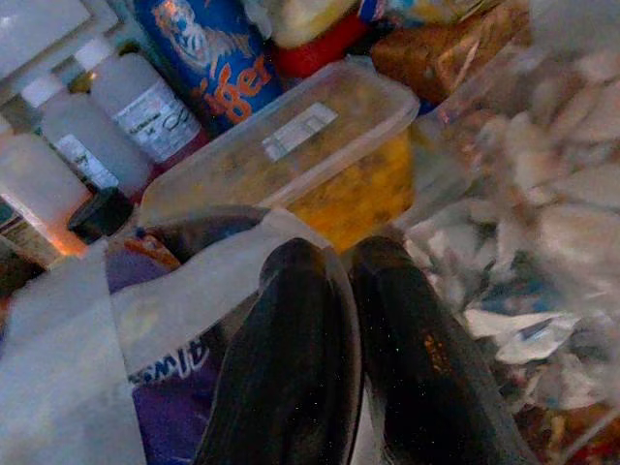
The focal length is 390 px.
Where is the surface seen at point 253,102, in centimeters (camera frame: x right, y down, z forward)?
(-3.9, -8.8, 27.3)

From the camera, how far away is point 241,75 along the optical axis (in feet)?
0.869

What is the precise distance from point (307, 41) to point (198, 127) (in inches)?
3.86

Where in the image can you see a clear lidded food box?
[291, 145]

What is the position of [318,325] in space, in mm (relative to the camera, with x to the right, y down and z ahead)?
(2, 16, 63)

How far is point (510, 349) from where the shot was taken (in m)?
0.219

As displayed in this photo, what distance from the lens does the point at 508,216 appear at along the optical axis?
0.150 metres

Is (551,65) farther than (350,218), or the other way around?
(350,218)

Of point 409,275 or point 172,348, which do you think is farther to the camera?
point 172,348

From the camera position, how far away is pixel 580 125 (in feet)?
0.444

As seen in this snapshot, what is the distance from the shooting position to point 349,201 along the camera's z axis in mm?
197

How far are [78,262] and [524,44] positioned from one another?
22.2cm

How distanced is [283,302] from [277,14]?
0.769 ft

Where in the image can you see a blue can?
(218,57)

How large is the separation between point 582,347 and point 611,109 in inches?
5.05

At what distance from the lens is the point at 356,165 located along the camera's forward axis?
186 mm

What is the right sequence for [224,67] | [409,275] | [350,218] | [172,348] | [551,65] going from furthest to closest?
[224,67], [350,218], [551,65], [172,348], [409,275]

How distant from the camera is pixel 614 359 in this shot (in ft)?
0.646

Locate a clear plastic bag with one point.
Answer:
[193, 291]

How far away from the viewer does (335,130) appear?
0.198 meters
